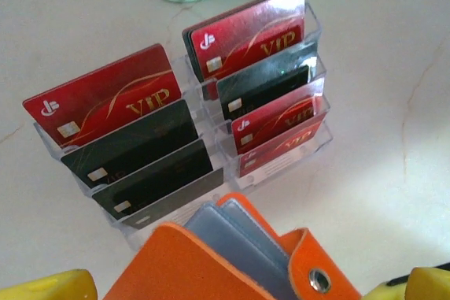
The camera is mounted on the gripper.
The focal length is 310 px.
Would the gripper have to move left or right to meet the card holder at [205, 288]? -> I'm going with left.
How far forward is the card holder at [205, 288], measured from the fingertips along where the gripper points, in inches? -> 0.4 in or so.
